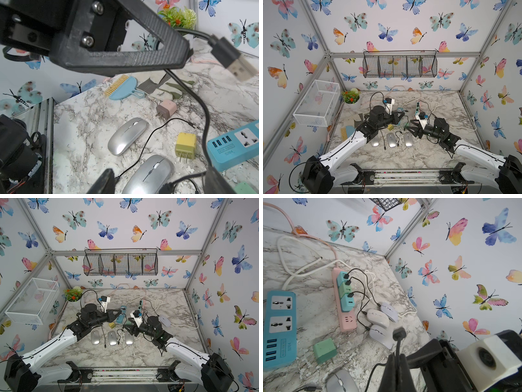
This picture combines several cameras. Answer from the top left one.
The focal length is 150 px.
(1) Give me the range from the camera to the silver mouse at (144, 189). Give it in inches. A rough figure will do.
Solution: ~11 inches
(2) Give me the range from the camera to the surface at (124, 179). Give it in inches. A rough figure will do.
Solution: ~14 inches
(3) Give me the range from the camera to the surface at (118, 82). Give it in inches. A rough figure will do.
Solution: ~24 inches
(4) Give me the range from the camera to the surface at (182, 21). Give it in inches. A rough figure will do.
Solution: ~20 inches
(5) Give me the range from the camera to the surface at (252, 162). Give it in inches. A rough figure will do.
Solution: ~11 inches
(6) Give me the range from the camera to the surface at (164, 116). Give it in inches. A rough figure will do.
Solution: ~16 inches
